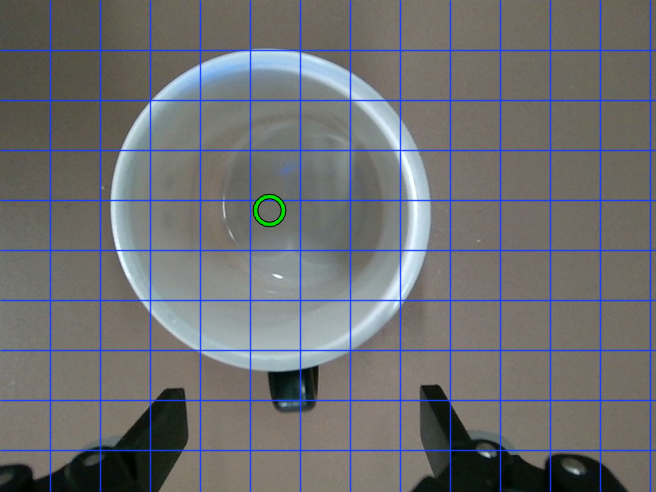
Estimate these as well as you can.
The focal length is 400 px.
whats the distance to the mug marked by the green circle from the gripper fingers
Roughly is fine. 0.09 meters
